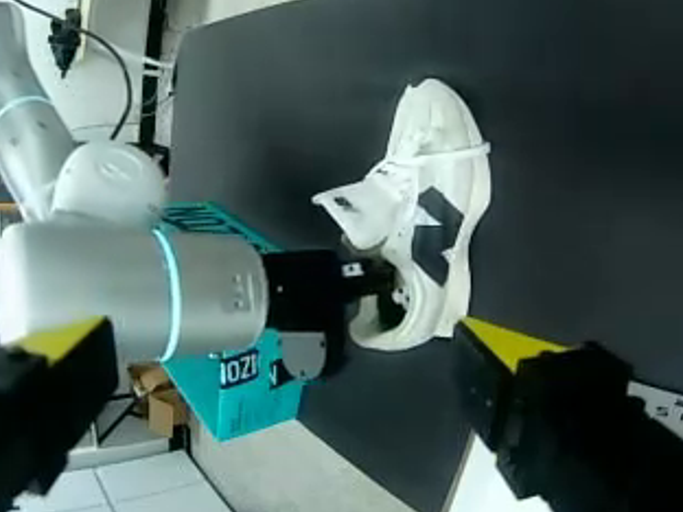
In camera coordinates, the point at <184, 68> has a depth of 101.3cm.
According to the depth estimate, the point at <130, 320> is 26.8cm from the camera.
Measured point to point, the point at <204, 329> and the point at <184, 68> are 91.6cm apart.
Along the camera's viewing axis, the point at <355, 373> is 66.5cm out.
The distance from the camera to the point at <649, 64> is 31.7cm.
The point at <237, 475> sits 278.7cm from the camera.
